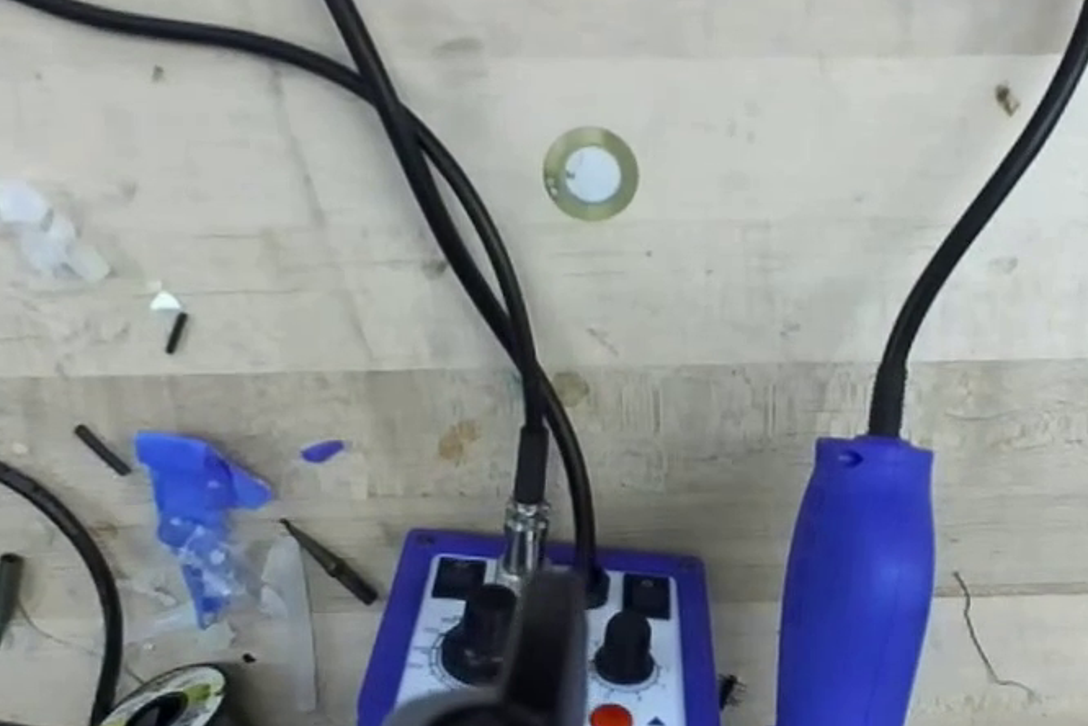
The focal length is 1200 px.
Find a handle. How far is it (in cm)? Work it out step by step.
Position in the image: (856, 592)
Edge pixels: (782, 648), (915, 673)
Apparent size = √((915 − 782)² + (673 − 648)²) = 135 px
Physical size ≈ 3.6 cm
Distance = focal length × physical size / apparent size = 1200 × 3.6 / 135 = 32.0 cm
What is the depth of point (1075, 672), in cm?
44.7
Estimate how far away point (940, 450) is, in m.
0.393
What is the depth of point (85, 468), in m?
0.386
